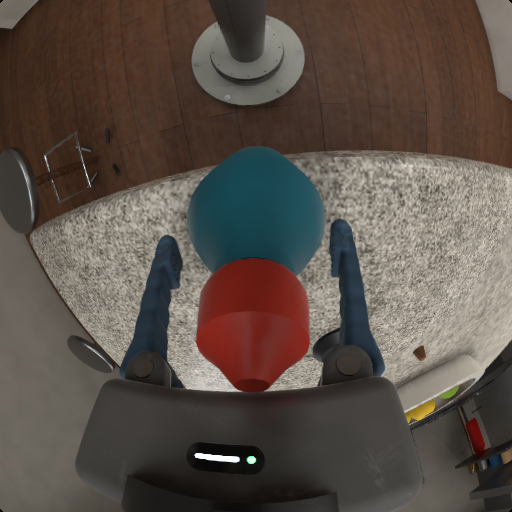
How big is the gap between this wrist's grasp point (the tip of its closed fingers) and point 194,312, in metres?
0.150

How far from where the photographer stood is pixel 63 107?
29.91 inches

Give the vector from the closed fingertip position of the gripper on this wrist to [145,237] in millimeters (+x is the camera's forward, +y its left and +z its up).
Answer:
(37, 117, 9)

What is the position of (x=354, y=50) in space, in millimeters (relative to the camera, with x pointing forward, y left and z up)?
(673, -509, 1062)

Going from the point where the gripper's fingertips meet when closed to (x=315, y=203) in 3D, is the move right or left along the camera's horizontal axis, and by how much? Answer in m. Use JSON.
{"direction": "right", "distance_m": 0.029}

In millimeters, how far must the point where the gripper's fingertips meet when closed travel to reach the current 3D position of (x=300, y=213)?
96

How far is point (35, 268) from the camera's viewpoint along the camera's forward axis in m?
1.372

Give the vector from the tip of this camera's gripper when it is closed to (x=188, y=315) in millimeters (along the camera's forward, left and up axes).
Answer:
(99, 89, -91)

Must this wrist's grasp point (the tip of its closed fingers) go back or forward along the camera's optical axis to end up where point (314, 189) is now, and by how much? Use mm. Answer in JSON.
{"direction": "back", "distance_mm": 81}

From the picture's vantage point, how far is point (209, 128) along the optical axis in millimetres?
946

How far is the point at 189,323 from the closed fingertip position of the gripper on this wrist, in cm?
17.6

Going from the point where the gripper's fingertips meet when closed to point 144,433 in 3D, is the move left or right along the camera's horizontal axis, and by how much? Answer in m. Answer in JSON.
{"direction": "left", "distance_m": 0.028}

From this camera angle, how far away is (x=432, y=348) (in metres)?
0.352

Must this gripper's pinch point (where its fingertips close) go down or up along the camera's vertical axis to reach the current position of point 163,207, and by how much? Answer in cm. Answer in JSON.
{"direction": "up", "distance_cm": 3.6}

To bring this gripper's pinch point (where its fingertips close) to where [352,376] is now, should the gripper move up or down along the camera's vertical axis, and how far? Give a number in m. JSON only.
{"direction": "down", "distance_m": 0.051}

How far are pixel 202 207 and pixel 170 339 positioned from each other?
0.956 ft

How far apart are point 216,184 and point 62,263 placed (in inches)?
12.43

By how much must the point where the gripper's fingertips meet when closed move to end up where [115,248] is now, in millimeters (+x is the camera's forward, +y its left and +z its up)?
(44, 165, -2)

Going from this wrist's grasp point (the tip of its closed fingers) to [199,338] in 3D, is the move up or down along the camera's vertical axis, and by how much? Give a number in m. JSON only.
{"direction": "down", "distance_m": 0.030}

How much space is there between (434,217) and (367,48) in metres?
1.205
